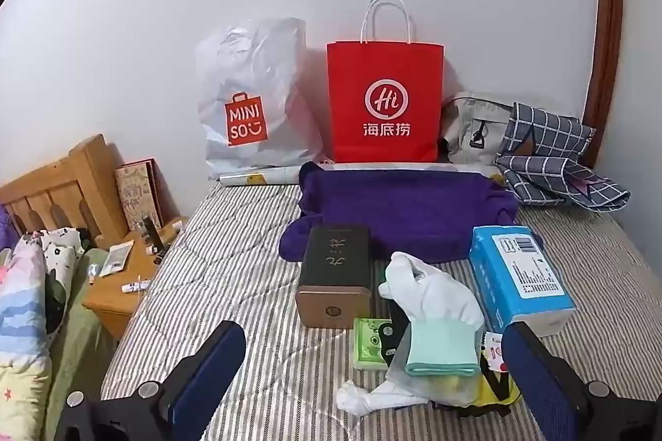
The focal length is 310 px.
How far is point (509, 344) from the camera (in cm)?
9.6
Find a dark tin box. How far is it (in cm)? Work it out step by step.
Pixel: (335, 279)
Edges: (299, 276), (373, 277)
Span in the image = √((373 − 299)² + (277 − 276)²) = 74 px
True span ≈ 8.1 cm
Distance from the camera = focal length × true span ÷ span in the image = 310 × 8.1 ÷ 74 = 33.9 cm
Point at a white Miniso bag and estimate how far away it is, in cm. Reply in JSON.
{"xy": [250, 99], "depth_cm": 50.7}
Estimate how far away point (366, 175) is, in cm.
57.9
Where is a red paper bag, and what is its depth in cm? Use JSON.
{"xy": [385, 104], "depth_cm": 57.6}
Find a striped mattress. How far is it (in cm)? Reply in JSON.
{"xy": [220, 269], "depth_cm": 42.0}
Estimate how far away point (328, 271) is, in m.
0.33
